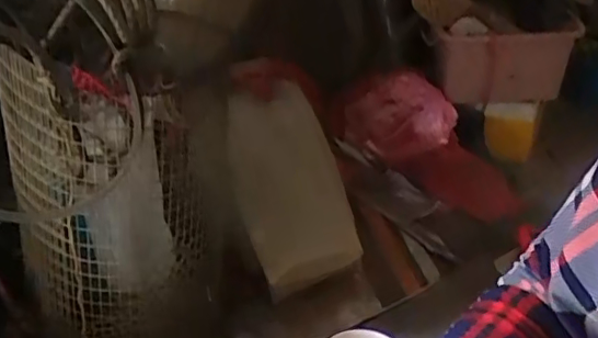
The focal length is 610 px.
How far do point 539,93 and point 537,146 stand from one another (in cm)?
12.2

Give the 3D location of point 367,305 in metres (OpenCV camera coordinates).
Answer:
(0.124, 0.248, 1.114)

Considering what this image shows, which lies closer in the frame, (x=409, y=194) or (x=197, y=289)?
(x=197, y=289)

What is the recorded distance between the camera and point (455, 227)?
130.0 centimetres

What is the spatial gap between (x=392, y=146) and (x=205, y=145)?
645 mm

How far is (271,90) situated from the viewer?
1172mm

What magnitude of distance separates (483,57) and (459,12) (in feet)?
0.36

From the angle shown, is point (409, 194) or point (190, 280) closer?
point (190, 280)

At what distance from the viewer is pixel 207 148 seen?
81.3 cm

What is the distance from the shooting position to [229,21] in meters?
0.79

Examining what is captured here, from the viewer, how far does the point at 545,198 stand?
4.553 ft

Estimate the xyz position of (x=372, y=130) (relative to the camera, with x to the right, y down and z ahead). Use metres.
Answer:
(0.165, -0.087, 1.373)

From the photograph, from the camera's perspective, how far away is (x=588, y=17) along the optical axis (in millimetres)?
1588

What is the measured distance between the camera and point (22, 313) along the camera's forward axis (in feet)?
2.91

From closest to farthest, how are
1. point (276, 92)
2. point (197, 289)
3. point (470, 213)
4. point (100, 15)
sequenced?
1. point (100, 15)
2. point (197, 289)
3. point (276, 92)
4. point (470, 213)

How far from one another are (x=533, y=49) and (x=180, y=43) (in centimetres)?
84.9

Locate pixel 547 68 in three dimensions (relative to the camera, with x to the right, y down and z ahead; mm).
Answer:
(560, -226, 1384)

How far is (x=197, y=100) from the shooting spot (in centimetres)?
73.2

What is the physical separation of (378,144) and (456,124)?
0.17 metres

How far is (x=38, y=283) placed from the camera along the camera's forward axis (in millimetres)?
868

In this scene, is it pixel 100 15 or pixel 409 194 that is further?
pixel 409 194

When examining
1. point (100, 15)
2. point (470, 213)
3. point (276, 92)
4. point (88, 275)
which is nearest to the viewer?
point (100, 15)

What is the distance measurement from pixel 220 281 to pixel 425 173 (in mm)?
558
